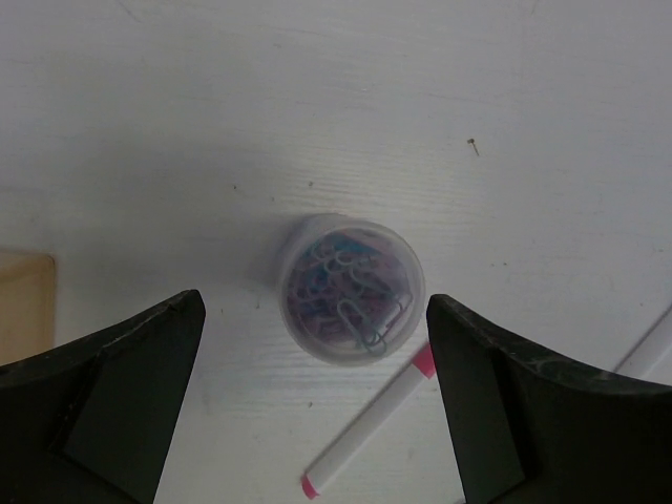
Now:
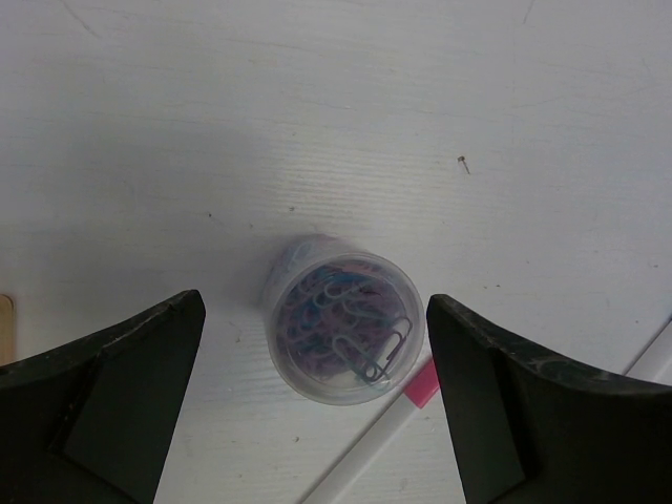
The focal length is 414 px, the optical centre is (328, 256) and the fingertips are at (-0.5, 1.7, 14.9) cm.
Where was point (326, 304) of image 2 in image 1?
[336, 270]
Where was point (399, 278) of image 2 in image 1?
[406, 254]
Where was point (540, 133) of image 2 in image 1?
[547, 119]
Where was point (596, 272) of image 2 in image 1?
[601, 254]
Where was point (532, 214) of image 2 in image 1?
[539, 196]
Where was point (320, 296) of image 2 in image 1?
[331, 262]
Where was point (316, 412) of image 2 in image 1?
[328, 376]
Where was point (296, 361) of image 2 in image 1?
[304, 322]
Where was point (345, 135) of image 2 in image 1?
[361, 117]
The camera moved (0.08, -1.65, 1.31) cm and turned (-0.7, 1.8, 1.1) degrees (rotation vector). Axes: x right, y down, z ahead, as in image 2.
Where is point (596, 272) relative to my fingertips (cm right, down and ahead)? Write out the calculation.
In image 1: (601, 254)
Lens distortion: small
Corrected for the turn = (601, 254) rotated by (0.7, -1.8, -1.1) degrees = (583, 244)
Disparity in y = 244 - 272 = -28 px
Pixels from centre = 244 - 256 = -12 px
Depth = (focal length * move down - pixels from centre * move ahead) / disparity = (414 * (-1.65) - (-12) * 1.31) / (-28) = (-683.1 - (-15.72)) / (-28) = -667.38 / (-28) = 23.8 cm
Right of the camera: about 15.7 cm
Down from the camera: about 1.0 cm
Offset = (right, down, depth) - fingertips = (15.7, 1.0, 23.8) - (-0.5, 1.7, 14.9) = (16.2, -0.7, 8.9) cm
Would closing now pinch that exact spot? no
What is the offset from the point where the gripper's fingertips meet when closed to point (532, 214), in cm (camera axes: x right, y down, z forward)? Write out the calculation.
In image 1: (539, 196)
Lens distortion: small
Corrected for the turn = (539, 196) rotated by (0.7, -1.8, -1.1) degrees = (522, 188)
Disparity in y = 188 - 214 = -26 px
Pixels from centre = 188 - 256 = -68 px
Depth = (focal length * move down - pixels from centre * move ahead) / disparity = (414 * (-1.65) - (-68) * 1.31) / (-26) = (-683.1 - (-89.08)) / (-26) = -594.02 / (-26) = 22.8 cm
Right of the camera: about 11.4 cm
Down from the camera: about -2.3 cm
Offset = (right, down, depth) - fingertips = (11.4, -2.3, 22.8) - (-0.5, 1.7, 14.9) = (11.9, -4.0, 7.9) cm
Would closing now pinch that exact spot? no
